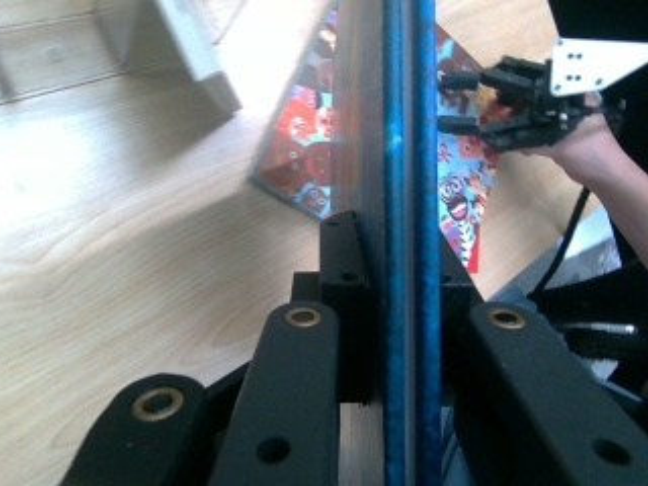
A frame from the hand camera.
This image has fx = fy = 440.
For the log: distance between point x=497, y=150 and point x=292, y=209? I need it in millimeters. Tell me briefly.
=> The direct distance between point x=497, y=150 and point x=292, y=209 works out to 216 mm.
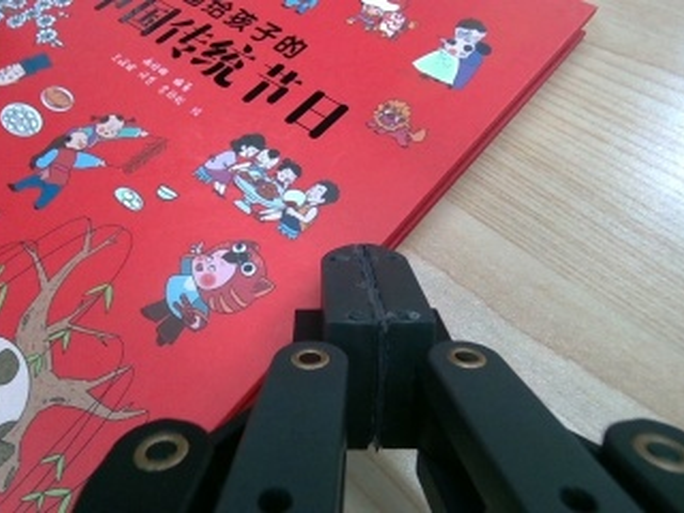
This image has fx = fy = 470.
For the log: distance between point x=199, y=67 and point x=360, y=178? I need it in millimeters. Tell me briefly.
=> The direct distance between point x=199, y=67 and point x=360, y=178 works out to 65 mm.
